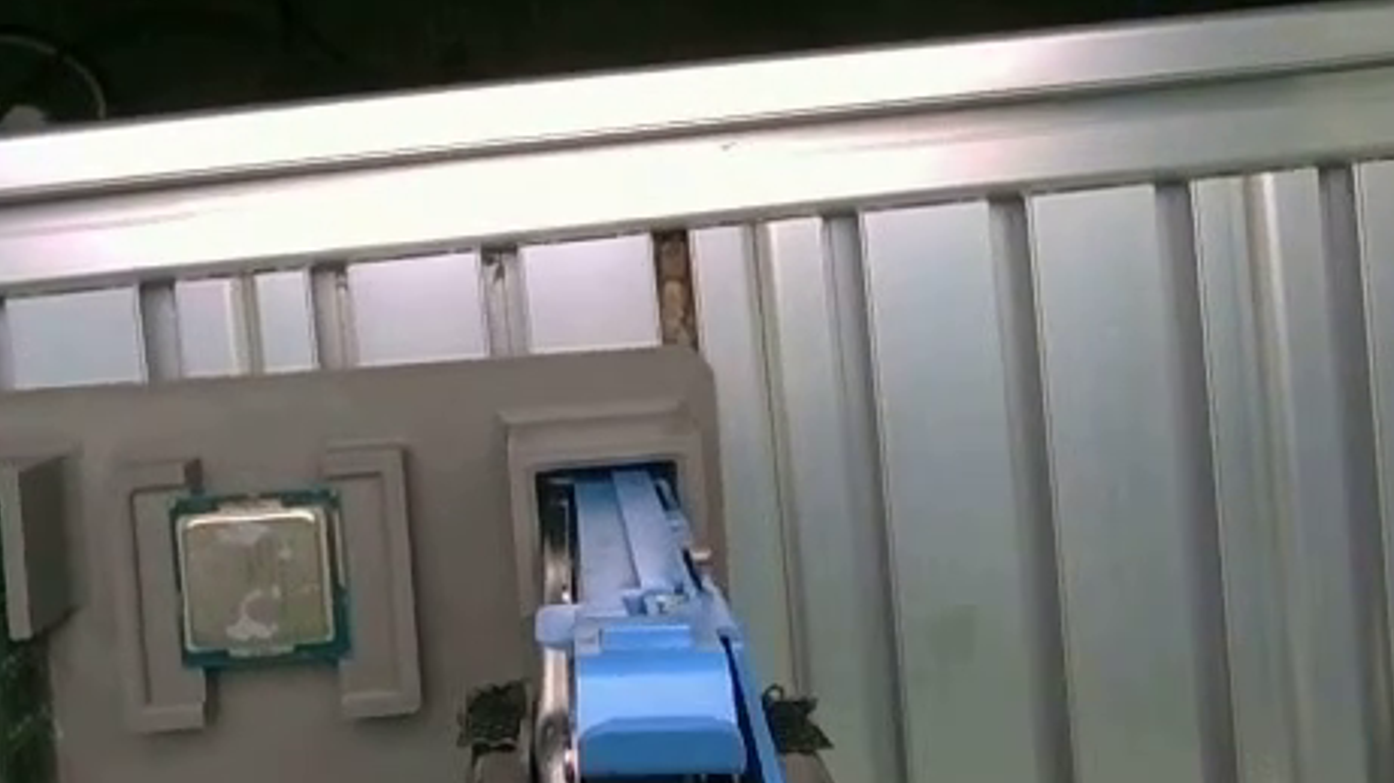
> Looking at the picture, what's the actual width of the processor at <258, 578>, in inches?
1.4 in wide.
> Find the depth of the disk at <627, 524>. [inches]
It's 8.0 in away.
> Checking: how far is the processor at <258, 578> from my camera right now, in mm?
Around 257 mm.
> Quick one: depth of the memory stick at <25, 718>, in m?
That's 0.255 m.
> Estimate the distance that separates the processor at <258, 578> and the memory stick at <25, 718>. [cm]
About 5.8 cm apart.
